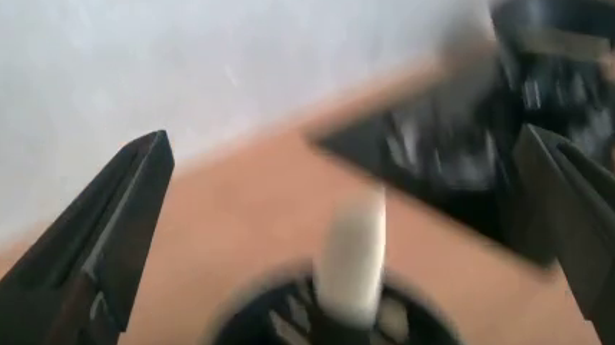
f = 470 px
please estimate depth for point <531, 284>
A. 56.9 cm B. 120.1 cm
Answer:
A.
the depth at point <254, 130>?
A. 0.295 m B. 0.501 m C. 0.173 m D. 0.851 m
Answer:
D.
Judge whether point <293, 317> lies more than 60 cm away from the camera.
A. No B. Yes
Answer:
A.
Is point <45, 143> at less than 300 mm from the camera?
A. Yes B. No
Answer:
B.
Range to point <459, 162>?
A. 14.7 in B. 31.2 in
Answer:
B.
